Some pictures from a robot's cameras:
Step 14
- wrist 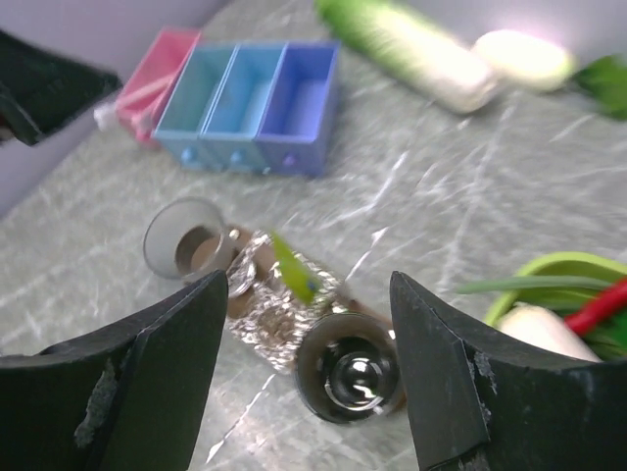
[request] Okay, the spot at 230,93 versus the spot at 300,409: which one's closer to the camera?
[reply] spot at 300,409
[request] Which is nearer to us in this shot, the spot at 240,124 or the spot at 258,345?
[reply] spot at 258,345
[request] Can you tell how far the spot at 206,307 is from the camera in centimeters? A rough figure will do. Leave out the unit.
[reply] 12
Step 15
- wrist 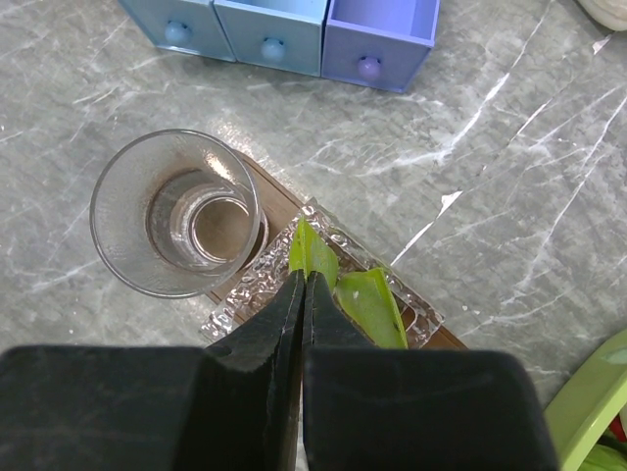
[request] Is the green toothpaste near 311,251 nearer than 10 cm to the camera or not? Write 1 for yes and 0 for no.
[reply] 0
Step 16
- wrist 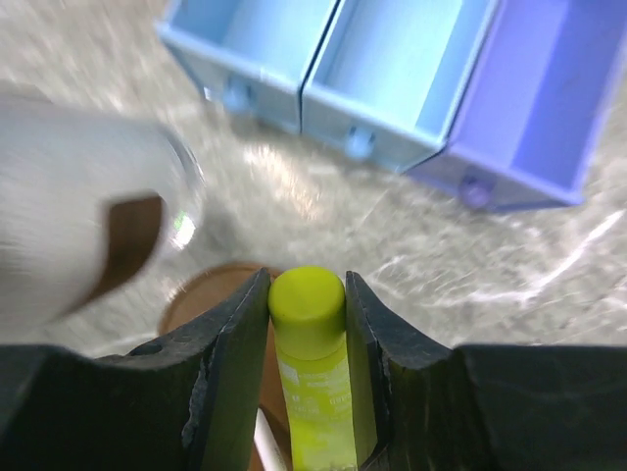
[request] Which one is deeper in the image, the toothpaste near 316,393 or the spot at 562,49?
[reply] spot at 562,49
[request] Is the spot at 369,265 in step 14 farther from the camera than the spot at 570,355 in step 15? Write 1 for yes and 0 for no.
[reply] 1
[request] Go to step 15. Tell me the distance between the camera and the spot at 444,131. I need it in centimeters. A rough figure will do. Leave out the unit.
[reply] 33
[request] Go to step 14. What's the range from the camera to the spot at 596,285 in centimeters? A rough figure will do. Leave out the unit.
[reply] 33
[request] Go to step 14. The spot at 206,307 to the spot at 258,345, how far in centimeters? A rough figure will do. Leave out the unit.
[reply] 24
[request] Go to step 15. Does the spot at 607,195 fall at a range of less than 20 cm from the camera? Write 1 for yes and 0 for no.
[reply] 0
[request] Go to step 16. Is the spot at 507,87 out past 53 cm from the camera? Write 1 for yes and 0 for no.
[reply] 0
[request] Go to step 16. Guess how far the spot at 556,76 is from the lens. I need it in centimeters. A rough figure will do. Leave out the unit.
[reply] 25
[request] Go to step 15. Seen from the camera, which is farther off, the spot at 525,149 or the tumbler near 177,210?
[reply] spot at 525,149
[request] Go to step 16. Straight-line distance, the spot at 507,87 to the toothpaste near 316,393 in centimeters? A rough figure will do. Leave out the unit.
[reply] 24
